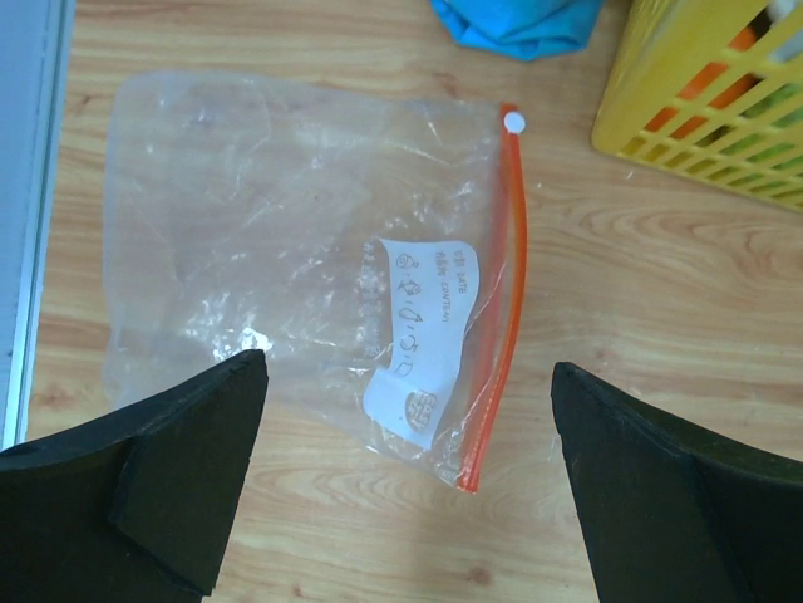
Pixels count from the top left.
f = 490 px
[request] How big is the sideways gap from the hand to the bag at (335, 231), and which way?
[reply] Left: 2.2 inches.
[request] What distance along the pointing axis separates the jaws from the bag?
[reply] 7.4 inches.
